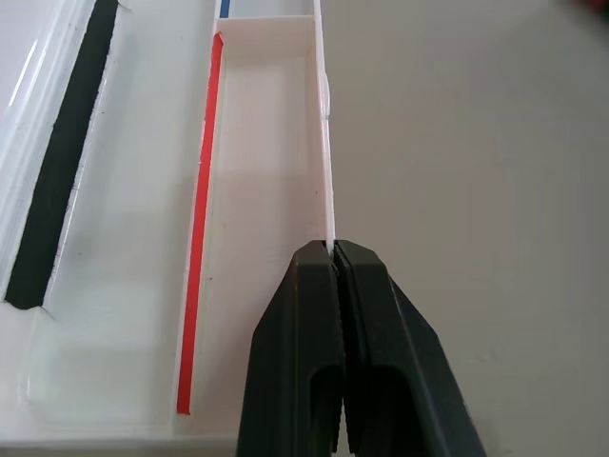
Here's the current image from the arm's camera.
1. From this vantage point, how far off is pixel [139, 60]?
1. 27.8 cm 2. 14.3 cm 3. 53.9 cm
2. 14.3 cm
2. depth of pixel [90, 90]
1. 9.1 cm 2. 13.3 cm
2. 13.3 cm
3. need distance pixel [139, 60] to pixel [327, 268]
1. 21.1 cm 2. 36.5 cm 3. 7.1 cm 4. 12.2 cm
4. 12.2 cm
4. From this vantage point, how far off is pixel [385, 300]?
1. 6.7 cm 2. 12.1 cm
1. 6.7 cm
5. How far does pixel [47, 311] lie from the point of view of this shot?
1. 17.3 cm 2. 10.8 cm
2. 10.8 cm
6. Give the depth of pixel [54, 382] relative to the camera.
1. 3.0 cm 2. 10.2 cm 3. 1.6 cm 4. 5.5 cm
2. 10.2 cm
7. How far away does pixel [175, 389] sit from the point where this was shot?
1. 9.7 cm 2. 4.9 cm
1. 9.7 cm
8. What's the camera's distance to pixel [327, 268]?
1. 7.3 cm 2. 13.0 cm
1. 7.3 cm
